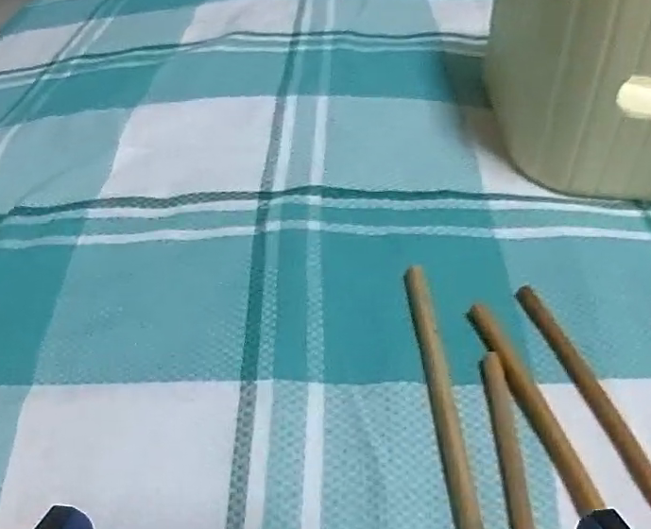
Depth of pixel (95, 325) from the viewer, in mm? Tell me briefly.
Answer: In this image, the depth of pixel (95, 325) is roughly 201 millimeters.
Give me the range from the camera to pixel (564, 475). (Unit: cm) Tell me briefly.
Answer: Relative to the camera, pixel (564, 475) sits at a depth of 15.7 centimeters.
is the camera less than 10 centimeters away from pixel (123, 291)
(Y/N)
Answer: N.
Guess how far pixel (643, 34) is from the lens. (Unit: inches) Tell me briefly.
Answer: Pixel (643, 34) is at a depth of 7.5 inches.
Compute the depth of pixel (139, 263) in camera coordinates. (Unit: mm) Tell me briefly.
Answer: Along the camera's viewing axis, pixel (139, 263) is 223 millimeters out.
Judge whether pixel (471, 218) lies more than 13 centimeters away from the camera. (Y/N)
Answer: Y.
